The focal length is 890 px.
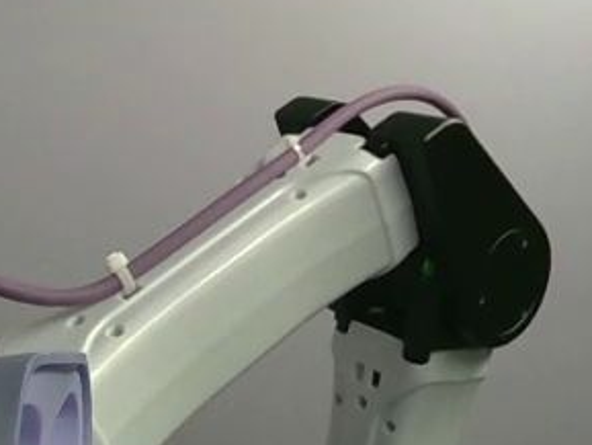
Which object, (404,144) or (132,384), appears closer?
(132,384)

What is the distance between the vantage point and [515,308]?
0.42 m

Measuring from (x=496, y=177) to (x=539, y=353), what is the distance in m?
0.42

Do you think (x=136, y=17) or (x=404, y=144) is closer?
(x=404, y=144)

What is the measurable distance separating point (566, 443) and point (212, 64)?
0.44 metres

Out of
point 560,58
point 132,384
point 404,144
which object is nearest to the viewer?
point 132,384

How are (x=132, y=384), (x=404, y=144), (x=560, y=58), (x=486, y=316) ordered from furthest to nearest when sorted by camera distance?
(x=560, y=58) > (x=486, y=316) > (x=404, y=144) > (x=132, y=384)

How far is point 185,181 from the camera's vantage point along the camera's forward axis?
0.79m

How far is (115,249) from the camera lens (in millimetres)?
795

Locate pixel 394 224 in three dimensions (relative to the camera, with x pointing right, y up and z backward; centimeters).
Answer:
(3.9, -0.1, -37.2)

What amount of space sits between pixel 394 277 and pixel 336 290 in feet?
0.18

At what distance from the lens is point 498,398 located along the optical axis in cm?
77.9

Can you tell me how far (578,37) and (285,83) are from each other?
0.24m

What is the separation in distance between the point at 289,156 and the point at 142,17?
471 millimetres

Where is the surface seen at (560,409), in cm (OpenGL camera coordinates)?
(21.6, -15.5, -77.6)

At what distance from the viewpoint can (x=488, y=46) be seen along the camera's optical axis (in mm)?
778

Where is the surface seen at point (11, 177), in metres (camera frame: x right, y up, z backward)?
(-0.264, 0.042, -0.800)

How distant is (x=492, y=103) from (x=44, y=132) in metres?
0.40

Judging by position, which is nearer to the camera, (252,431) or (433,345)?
(433,345)

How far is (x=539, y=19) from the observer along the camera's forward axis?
2.546 feet

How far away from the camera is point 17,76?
0.80m

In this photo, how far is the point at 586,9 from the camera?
2.539 ft

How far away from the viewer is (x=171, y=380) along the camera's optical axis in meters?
0.32
